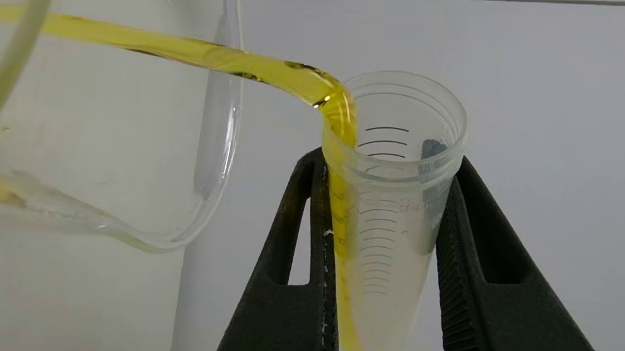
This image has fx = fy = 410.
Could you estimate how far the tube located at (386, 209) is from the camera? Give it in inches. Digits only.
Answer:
5.3
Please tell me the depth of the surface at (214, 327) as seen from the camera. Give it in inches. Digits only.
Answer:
13.7
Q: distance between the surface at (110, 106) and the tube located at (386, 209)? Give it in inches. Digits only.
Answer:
7.1
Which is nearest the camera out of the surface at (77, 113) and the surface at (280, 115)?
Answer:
surface at (77, 113)
